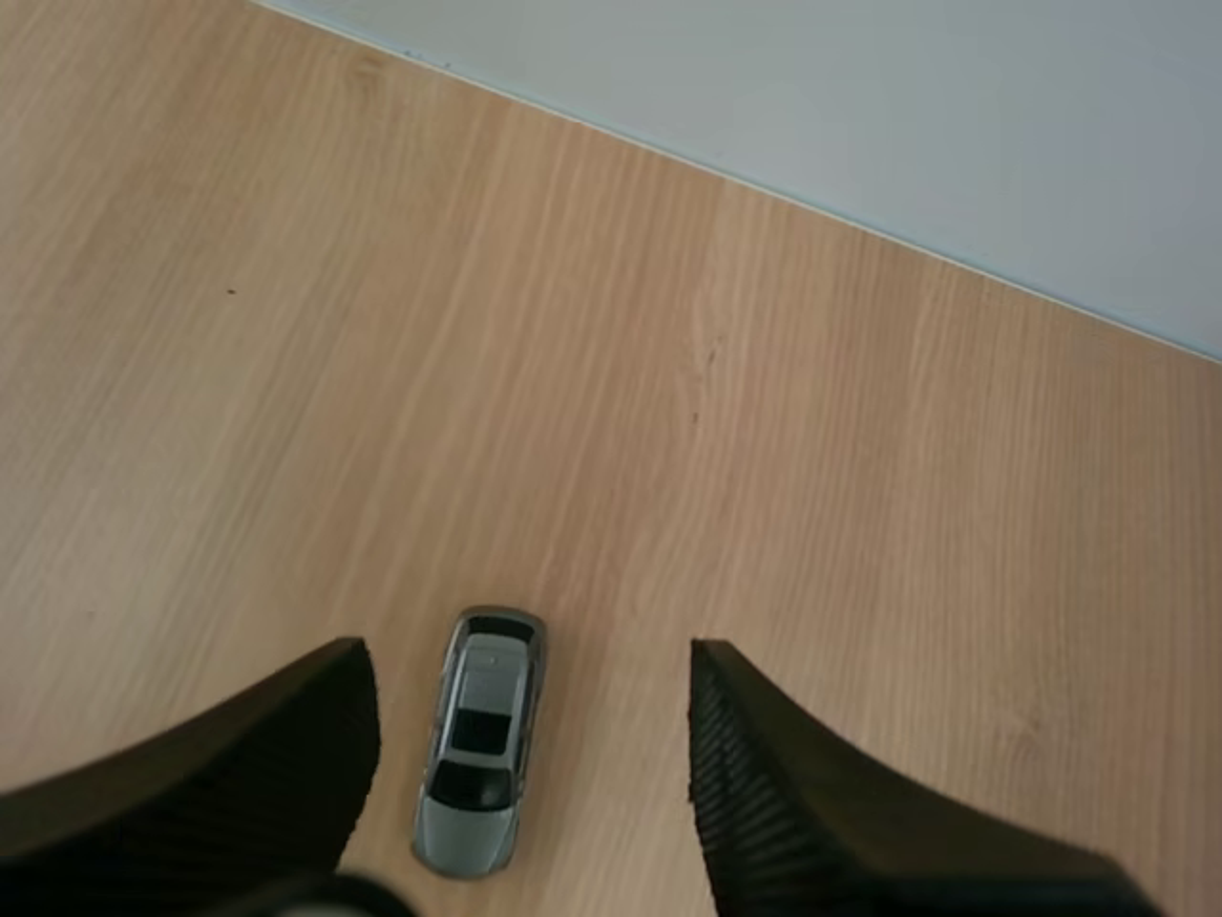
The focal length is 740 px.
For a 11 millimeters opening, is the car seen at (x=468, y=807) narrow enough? no
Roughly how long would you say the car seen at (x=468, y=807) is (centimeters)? 6.7 centimeters
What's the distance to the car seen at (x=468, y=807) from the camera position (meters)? 0.182 meters
